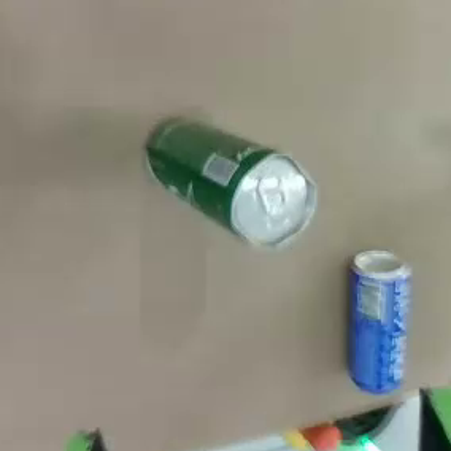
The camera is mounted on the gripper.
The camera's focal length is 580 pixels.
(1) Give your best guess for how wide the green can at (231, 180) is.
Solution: About 47 millimeters.
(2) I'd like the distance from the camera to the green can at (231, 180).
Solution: About 295 millimeters.
